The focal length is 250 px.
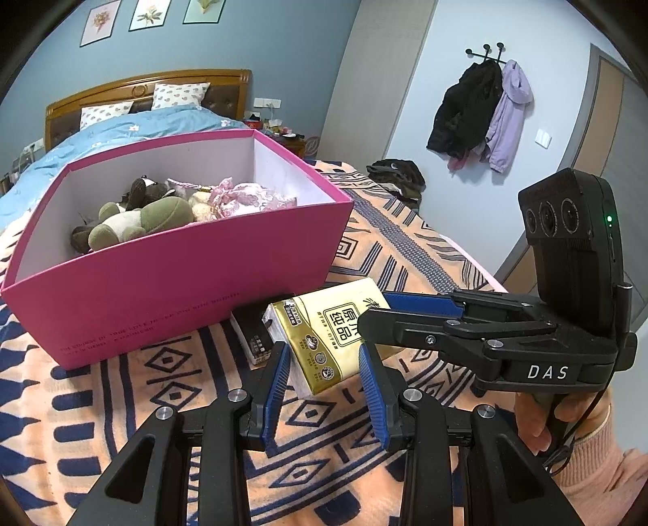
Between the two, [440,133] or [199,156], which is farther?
[440,133]

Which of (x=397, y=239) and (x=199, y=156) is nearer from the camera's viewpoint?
(x=199, y=156)

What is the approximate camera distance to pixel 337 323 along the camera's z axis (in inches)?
5.31

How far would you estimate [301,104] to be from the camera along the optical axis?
6.104 ft

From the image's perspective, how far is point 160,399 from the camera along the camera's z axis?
0.15 metres

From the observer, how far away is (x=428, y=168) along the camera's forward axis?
1434 millimetres

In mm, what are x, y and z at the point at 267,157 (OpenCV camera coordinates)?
(-78, -173, 299)

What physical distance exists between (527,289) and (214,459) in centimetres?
160.3

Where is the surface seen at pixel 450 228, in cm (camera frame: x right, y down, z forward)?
(80.6, -37.5, 144.6)

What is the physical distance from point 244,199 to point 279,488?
273mm

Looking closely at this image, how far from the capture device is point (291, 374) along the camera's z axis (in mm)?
129

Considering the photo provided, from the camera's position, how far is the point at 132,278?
0.400 ft

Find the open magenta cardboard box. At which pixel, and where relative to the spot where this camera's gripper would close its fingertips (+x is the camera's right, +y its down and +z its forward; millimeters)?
(182,279), offset (-97, -39, 20)

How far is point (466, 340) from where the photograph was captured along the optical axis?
9.6cm

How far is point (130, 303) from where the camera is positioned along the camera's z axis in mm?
133

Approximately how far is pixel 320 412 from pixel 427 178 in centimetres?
167.5

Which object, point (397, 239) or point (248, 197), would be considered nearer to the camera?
point (248, 197)

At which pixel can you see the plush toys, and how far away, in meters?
(138, 221), 0.191 meters

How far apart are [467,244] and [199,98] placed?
209.2 cm

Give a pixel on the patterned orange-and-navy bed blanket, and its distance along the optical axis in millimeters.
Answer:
(122,384), 139 millimeters
